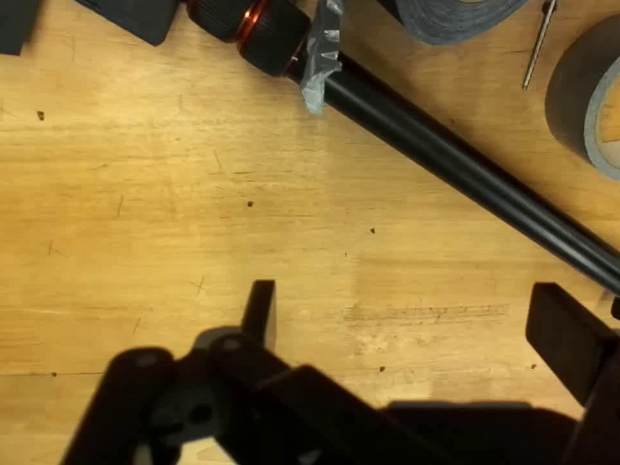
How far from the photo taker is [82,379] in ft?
1.382

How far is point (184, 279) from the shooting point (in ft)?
1.217

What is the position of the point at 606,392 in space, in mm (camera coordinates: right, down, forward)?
(57, 31, 90)

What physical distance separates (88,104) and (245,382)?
0.864ft

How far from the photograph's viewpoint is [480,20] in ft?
0.777

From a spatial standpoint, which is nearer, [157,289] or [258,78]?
[258,78]

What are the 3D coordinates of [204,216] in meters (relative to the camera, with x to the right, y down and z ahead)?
(-0.076, -0.011, 0.344)

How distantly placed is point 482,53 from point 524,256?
0.162 meters

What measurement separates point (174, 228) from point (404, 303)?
0.192 m

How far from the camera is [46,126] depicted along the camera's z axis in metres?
0.308

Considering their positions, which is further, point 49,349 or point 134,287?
point 49,349

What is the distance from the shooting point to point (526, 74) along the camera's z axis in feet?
0.986

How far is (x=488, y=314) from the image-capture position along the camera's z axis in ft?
1.302

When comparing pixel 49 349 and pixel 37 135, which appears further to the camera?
pixel 49 349

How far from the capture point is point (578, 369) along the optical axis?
5.12 inches

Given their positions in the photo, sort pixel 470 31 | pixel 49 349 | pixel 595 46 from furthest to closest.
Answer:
pixel 49 349 → pixel 595 46 → pixel 470 31

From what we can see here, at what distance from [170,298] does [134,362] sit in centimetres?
28.6

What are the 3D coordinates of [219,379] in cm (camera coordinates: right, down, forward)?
(-2.1, 3.4, 10.9)

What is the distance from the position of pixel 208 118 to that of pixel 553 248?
24.7cm

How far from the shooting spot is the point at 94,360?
410 millimetres

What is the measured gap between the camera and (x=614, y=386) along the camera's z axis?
0.091 metres

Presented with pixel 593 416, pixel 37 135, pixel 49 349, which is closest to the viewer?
pixel 593 416

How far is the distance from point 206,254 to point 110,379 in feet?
0.859
